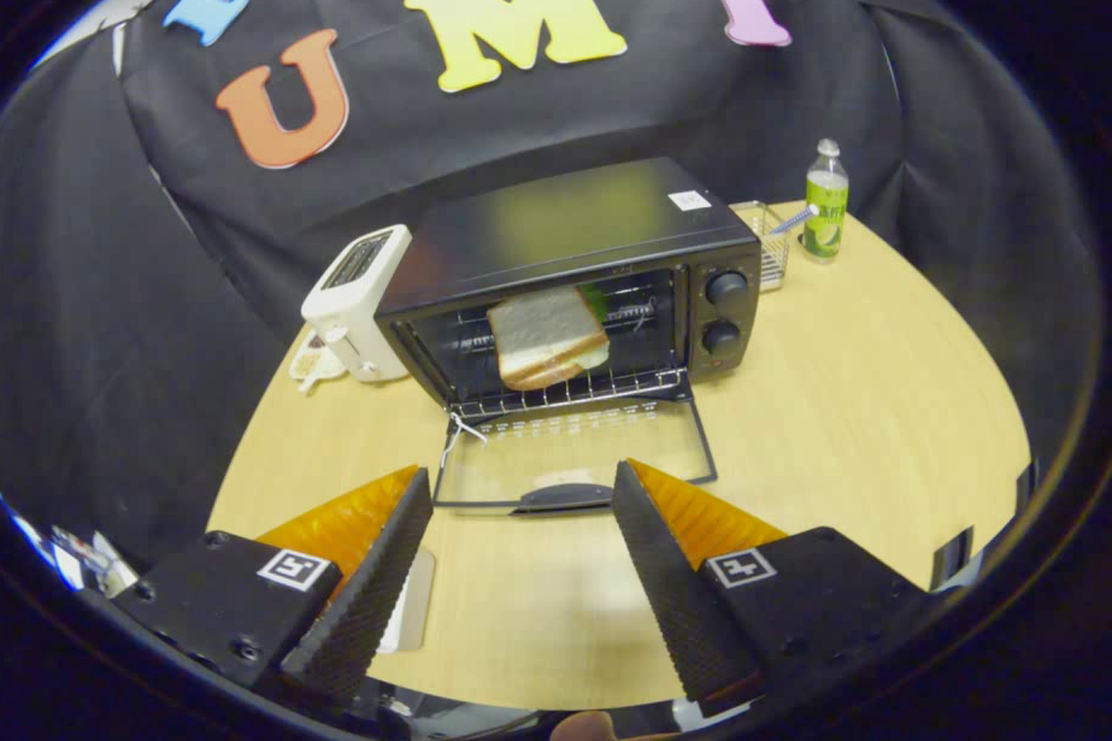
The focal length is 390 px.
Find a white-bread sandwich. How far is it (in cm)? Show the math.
Position in the image: (547, 337)
Edges: (496, 350), (602, 324)
Size in the image = sqrt((602 - 496)^2 + (350 - 324)^2) = 109 px
True size: about 10.4 cm
Distance from the camera = focal length * true size / size in the image = 390 * 10.4 / 109 = 37.2 cm
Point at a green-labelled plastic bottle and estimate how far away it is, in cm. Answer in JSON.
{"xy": [825, 201], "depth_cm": 37.8}
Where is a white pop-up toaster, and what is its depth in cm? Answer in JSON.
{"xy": [356, 303], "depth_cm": 42.0}
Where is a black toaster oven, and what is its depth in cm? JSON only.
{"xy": [575, 240], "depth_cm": 31.8}
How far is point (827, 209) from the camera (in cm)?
38.3
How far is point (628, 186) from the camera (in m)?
0.381
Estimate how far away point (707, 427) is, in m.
0.342
